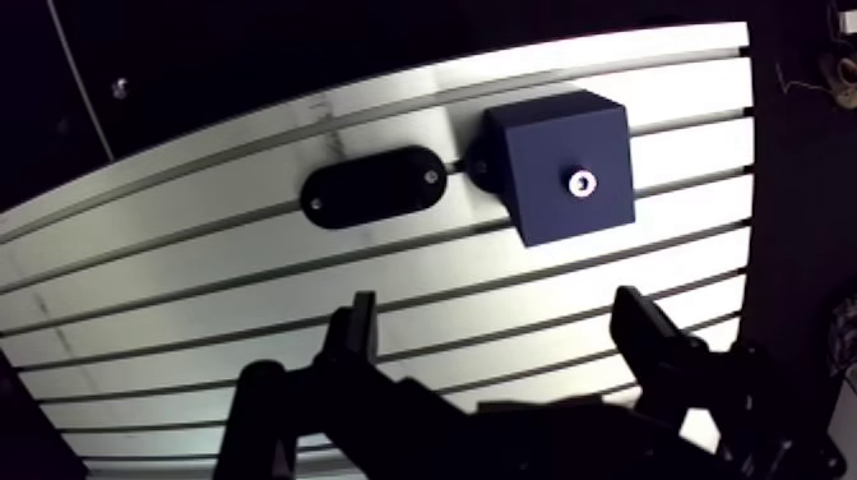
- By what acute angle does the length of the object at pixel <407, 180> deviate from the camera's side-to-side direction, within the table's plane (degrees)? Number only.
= 11
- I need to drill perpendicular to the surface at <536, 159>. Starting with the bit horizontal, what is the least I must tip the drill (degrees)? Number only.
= 88
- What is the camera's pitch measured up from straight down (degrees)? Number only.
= 25
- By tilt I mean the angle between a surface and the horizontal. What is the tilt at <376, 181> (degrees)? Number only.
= 6
